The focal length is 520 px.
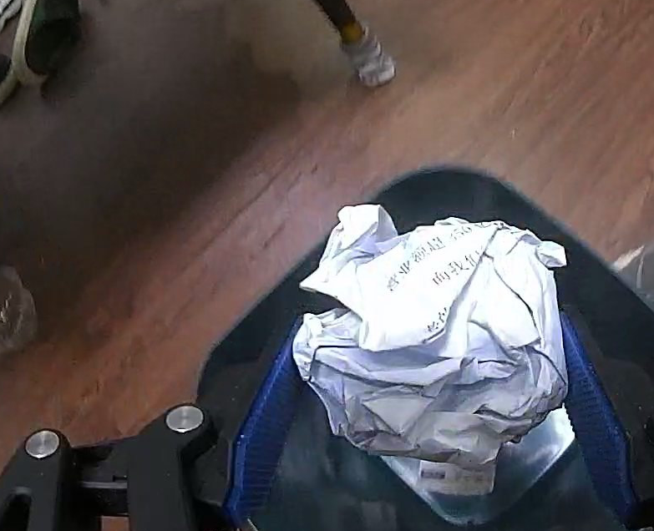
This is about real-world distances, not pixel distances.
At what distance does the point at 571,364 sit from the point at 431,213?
0.22m

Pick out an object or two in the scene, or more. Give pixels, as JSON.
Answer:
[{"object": "clear plastic lid", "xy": [6, 314]}]

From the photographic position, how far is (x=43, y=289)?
733 millimetres

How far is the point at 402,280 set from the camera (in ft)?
0.34

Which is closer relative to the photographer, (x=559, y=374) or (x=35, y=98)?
(x=559, y=374)

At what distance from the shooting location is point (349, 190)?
2.020 ft

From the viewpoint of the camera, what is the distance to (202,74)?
2.530 ft

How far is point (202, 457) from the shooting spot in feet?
0.26

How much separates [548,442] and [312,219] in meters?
0.37

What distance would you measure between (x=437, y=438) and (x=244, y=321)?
199mm

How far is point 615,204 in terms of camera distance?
1.652 ft

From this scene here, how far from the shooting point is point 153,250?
68.2 cm

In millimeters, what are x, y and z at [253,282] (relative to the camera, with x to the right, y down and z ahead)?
(-89, 22, 616)

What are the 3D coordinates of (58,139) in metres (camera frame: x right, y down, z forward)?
(-0.511, -0.206, 0.844)

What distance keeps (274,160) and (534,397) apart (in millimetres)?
606

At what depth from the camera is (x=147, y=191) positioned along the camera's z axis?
0.72m

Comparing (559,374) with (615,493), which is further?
(559,374)
